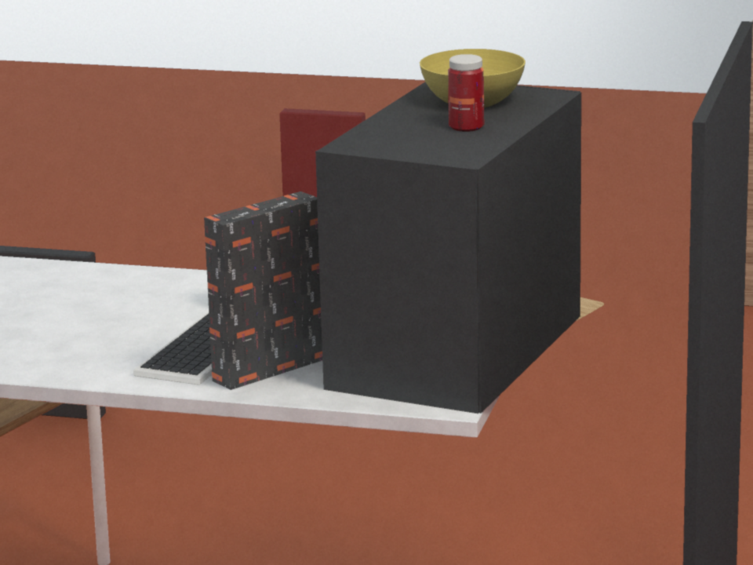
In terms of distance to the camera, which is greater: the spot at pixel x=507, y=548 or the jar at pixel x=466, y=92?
The spot at pixel x=507, y=548
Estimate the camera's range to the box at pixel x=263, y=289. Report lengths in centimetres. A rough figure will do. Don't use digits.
Four hundred twenty-seven centimetres
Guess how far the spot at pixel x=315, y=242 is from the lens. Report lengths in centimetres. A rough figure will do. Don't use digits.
Four hundred thirty-two centimetres
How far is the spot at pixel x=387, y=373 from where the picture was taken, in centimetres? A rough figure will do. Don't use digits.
Four hundred twenty-one centimetres
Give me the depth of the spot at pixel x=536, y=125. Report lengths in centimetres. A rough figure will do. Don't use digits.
Four hundred twenty-four centimetres
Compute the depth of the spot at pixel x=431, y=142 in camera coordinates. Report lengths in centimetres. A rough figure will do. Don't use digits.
Four hundred sixteen centimetres
